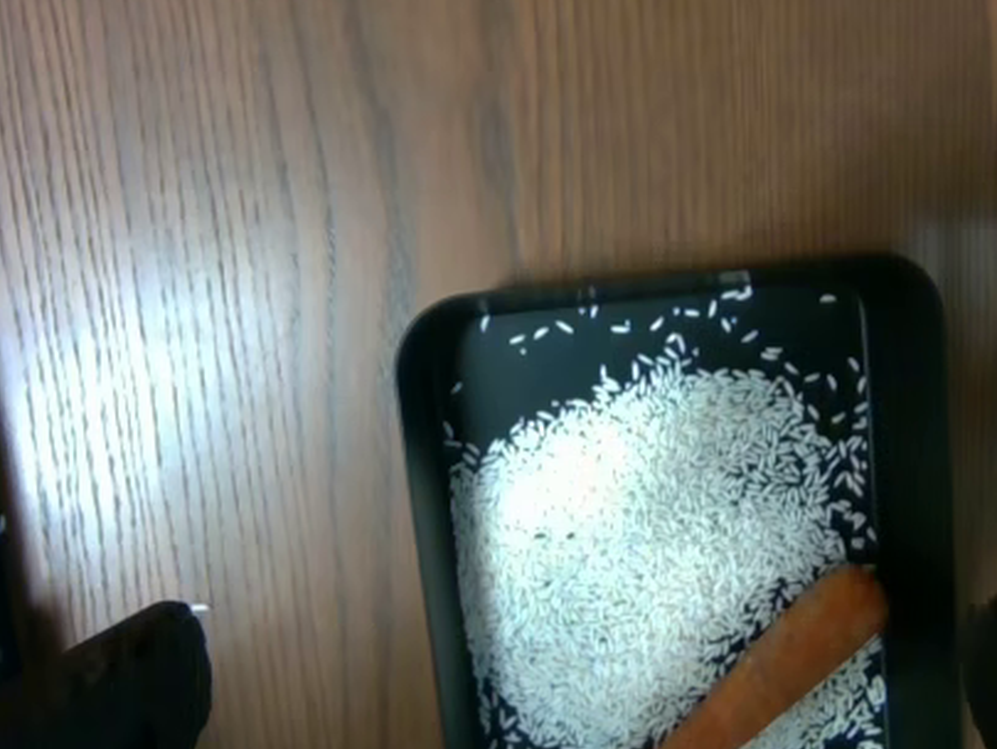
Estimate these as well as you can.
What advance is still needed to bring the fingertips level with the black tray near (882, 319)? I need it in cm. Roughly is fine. 21 cm
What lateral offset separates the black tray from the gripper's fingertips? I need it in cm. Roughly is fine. Right by 12 cm
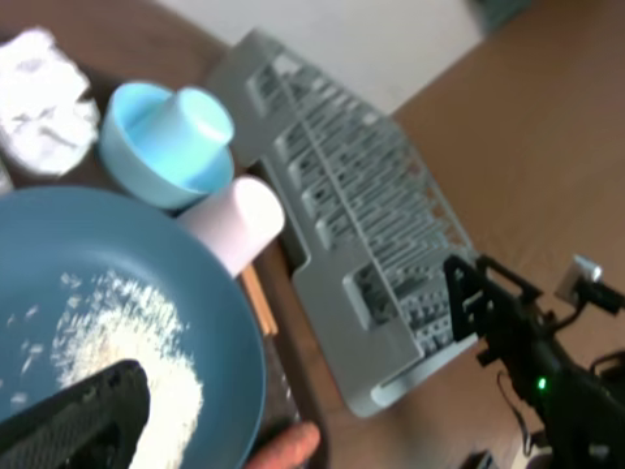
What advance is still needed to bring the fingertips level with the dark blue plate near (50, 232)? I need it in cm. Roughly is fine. 16 cm
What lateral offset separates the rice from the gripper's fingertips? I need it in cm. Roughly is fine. Left by 15 cm
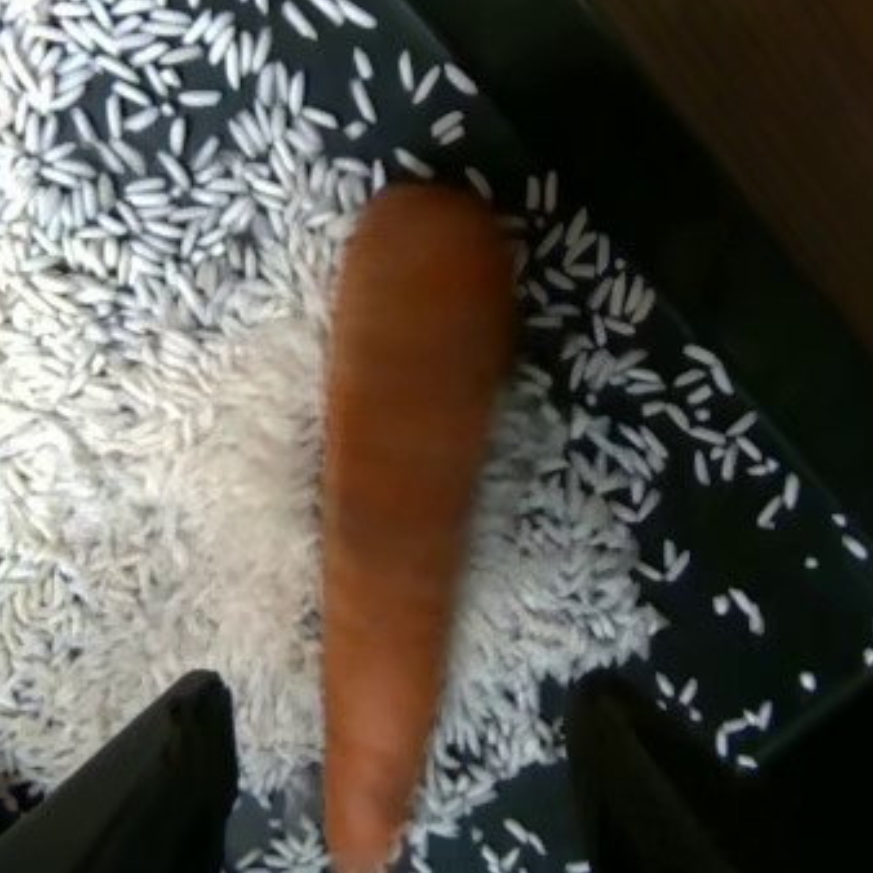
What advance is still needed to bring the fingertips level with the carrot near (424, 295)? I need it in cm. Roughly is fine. 5 cm
